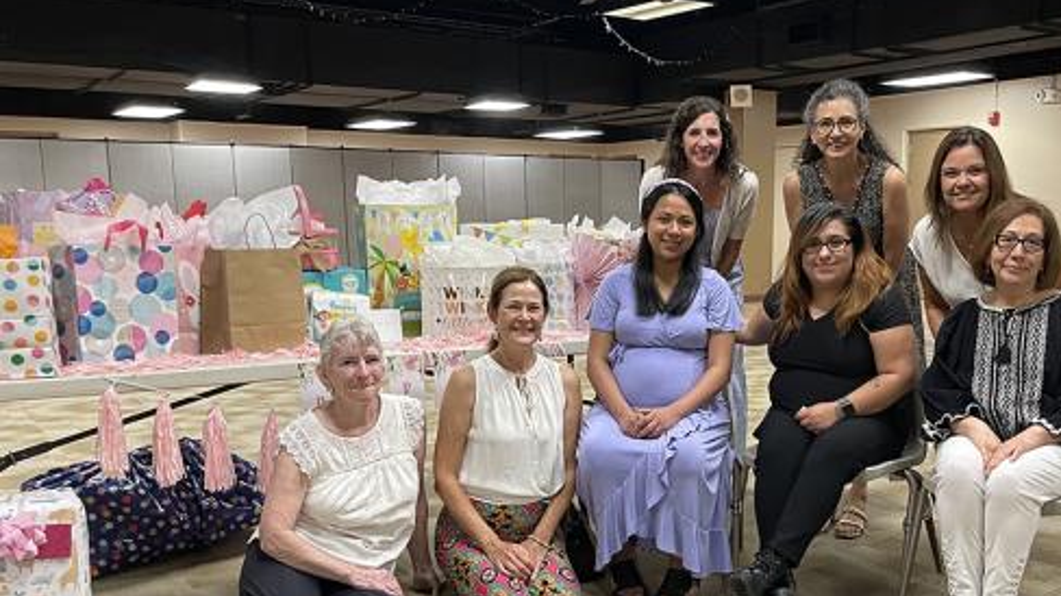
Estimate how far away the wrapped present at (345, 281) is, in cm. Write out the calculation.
Opposite edges: (322, 278), (367, 281)
True size ≈ 14.4 cm
Size in pixels = sqrt((367 - 322)^2 + (281 - 278)^2) = 45 px
Focal length ≈ 1010 px
Depth = focal length * true size / size in pixels = 1010 * 14.4 / 45 = 323.2 cm
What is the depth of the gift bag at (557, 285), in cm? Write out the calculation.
Opposite edges: (539, 238), (562, 331)
True size ≈ 31.5 cm
Size in pixels = sqrt((562 - 539)^2 + (331 - 238)^2) = 96 px
Depth = focal length * true size / size in pixels = 1010 * 31.5 / 96 = 331.4 cm
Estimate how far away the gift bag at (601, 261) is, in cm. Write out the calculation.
Opposite edges: (581, 223), (586, 327)
True size ≈ 34.7 cm
Size in pixels = sqrt((586 - 581)^2 + (327 - 223)^2) = 104 px
Depth = focal length * true size / size in pixels = 1010 * 34.7 / 104 = 337.0 cm
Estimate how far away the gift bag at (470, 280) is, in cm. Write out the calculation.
Opposite edges: (466, 235), (466, 336)
True size ≈ 32.0 cm
Size in pixels = 336 - 235 = 101 px
Depth = focal length * true size / size in pixels = 1010 * 32.0 / 101 = 320.0 cm
